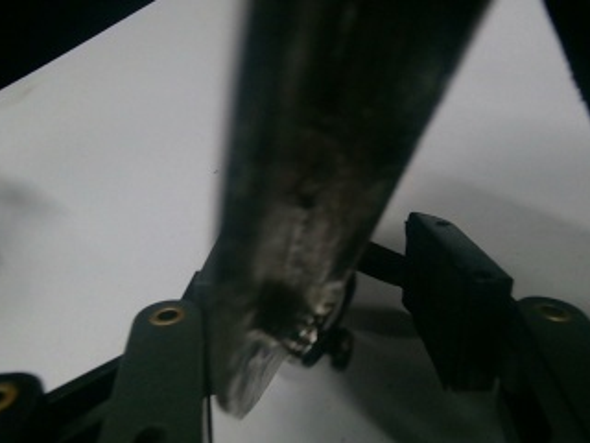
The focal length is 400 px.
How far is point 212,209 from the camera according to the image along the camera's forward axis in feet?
0.65

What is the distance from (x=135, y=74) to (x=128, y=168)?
133 mm

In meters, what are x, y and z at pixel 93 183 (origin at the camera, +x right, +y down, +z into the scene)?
(-0.119, -0.022, 0.238)

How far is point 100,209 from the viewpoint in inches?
8.64

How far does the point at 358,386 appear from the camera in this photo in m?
0.12

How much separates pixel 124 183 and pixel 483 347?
0.21 meters

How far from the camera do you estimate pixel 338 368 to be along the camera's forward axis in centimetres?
12.9

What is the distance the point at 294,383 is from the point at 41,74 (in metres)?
0.40

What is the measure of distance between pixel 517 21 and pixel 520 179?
5.60 inches

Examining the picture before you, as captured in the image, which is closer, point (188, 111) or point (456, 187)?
point (456, 187)

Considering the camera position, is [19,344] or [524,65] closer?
[19,344]

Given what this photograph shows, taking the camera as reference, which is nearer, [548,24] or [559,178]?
[559,178]

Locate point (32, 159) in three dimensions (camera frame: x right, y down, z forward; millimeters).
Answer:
(-181, -43, 278)

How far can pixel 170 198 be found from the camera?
21.1cm

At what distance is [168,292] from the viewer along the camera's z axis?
16.8 centimetres

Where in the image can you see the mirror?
(318, 167)

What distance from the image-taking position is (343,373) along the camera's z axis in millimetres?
128

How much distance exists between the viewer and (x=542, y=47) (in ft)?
0.72
